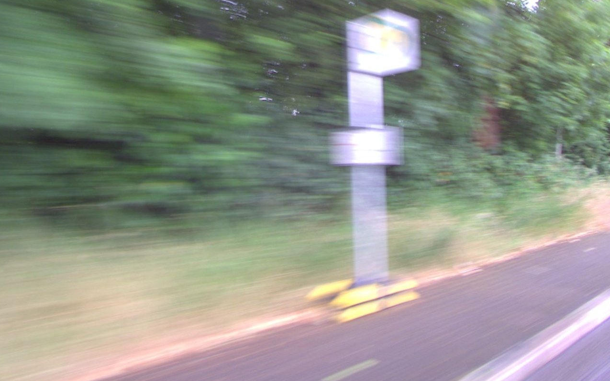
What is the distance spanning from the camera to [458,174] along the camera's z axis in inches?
383

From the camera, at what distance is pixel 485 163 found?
1069 centimetres

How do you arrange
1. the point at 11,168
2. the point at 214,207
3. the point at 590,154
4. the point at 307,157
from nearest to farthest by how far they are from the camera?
the point at 11,168 < the point at 214,207 < the point at 307,157 < the point at 590,154

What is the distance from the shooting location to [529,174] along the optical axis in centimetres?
1021

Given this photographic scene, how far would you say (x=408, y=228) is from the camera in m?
6.85

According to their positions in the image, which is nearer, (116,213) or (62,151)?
(62,151)

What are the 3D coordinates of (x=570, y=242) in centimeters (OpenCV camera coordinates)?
(432, 80, 802)

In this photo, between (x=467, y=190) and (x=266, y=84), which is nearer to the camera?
(x=266, y=84)

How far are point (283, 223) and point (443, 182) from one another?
4.75 meters

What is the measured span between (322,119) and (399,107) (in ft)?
6.42

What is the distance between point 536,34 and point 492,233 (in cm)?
542

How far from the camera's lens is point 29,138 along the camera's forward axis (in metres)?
5.26

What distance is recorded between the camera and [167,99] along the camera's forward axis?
4894mm

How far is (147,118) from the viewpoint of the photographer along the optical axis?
5243 mm

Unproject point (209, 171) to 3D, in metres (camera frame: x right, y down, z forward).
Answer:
(-1.06, -0.20, 5.23)

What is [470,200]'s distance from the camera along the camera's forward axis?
9.70m

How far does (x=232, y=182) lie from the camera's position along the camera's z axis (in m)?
5.38

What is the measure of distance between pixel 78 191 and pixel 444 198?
6.17 metres

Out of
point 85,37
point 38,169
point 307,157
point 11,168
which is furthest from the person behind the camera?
point 307,157

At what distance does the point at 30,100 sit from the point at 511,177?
9.90m

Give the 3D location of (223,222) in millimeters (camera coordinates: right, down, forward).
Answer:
(-997, 367, 5784)

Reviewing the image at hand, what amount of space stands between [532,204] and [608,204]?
2.07 metres
